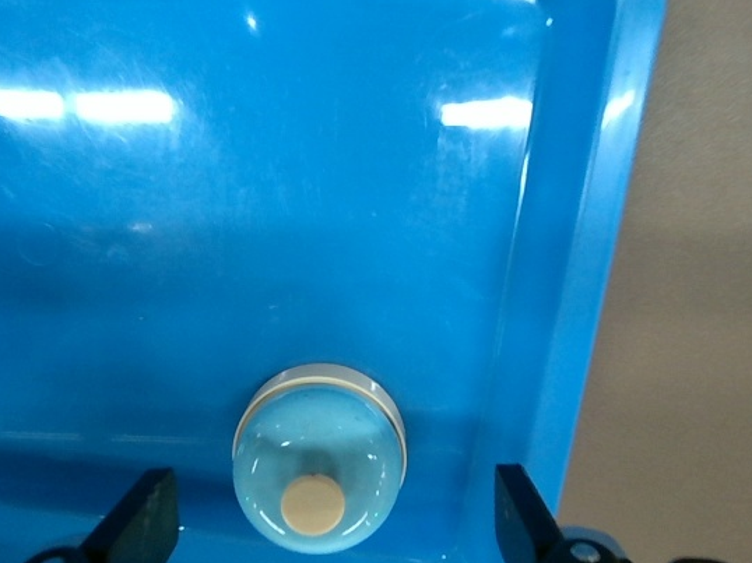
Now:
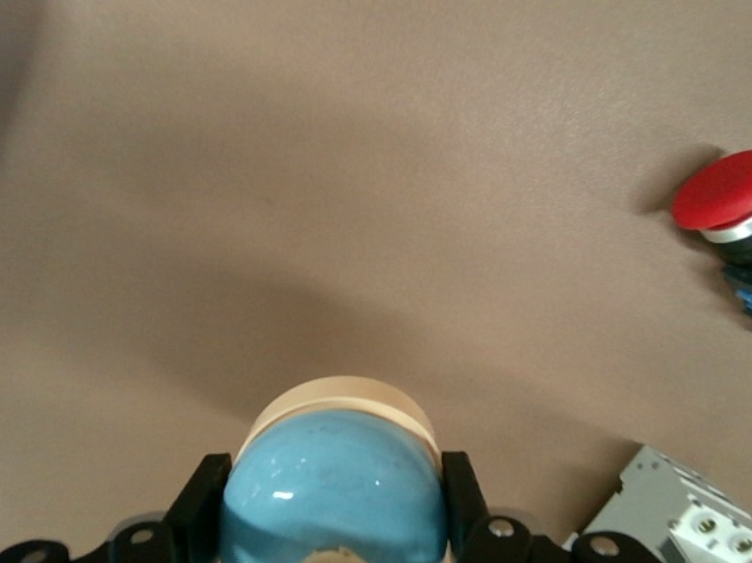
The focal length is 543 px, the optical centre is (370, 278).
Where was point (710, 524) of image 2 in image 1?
out of view
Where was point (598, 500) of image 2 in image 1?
out of view
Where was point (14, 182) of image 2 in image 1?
[659, 233]
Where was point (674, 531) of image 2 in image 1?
out of view
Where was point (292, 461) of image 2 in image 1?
moved
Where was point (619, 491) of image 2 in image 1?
out of view
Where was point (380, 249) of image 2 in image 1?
out of view
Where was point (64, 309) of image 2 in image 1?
[737, 359]
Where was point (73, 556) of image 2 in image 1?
on the gripper
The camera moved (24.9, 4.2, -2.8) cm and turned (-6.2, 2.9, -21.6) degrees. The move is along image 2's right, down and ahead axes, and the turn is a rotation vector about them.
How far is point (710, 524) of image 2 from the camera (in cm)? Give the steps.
Match in image 1: out of view, so can't triangulate
Estimated depth ~ 20.9 cm
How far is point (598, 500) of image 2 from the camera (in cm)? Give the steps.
Match in image 1: out of view, so can't triangulate
Estimated depth ~ 25.3 cm
